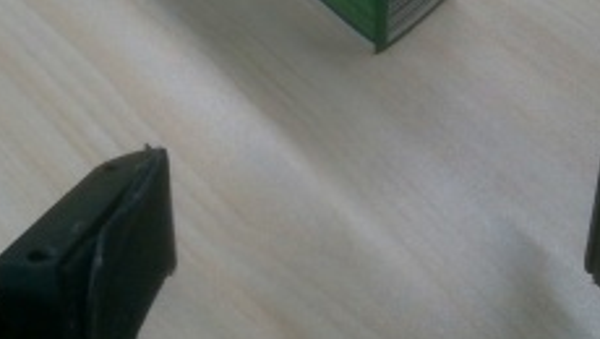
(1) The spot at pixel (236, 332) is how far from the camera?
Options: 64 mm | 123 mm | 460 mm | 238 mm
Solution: 123 mm
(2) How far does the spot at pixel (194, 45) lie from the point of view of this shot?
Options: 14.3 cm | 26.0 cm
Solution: 14.3 cm
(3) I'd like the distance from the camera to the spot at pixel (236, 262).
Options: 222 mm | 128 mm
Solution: 128 mm
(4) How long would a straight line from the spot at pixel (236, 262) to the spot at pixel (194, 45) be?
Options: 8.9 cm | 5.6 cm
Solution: 5.6 cm
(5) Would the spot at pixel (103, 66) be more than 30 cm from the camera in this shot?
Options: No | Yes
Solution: No
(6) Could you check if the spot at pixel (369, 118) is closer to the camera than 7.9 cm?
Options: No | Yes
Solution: No
